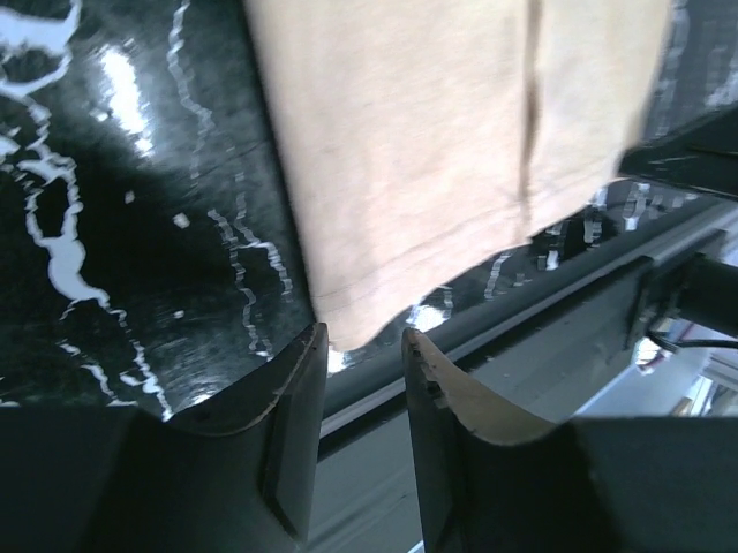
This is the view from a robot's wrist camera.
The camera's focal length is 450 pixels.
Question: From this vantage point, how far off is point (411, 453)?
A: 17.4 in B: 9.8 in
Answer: B

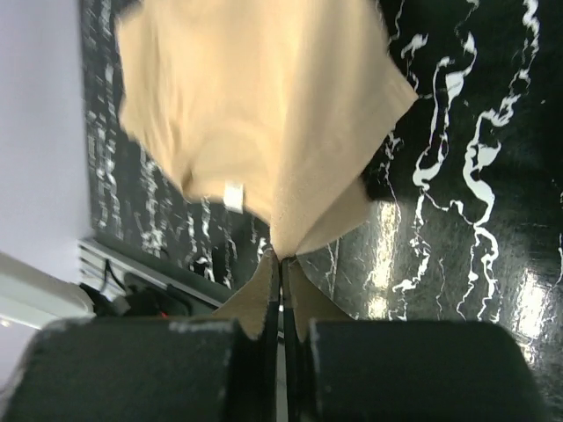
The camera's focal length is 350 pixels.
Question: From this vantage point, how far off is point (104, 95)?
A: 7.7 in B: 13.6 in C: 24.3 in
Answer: C

